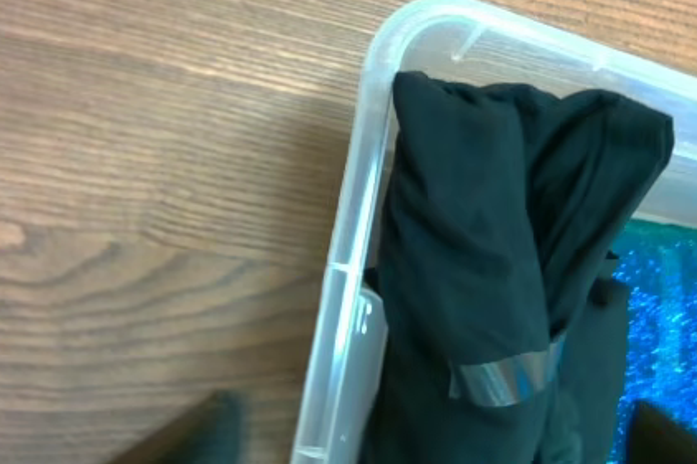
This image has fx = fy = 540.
1. Report the garment seen at x=529, y=165's offset above or below the gripper's aim line in the gripper's own frame. Use metres.
Up by 0.015 meters.
2. The gripper needs to line up with the garment seen at x=529, y=165; what side-to-side move does that take?
(a) right by 0.033 meters
(b) left by 0.033 meters
(a)
3. What's the approach-axis offset to the garment seen at x=529, y=165 from the fingertips?
(a) 0.150 meters
(b) 0.095 meters
(c) 0.060 meters
(b)
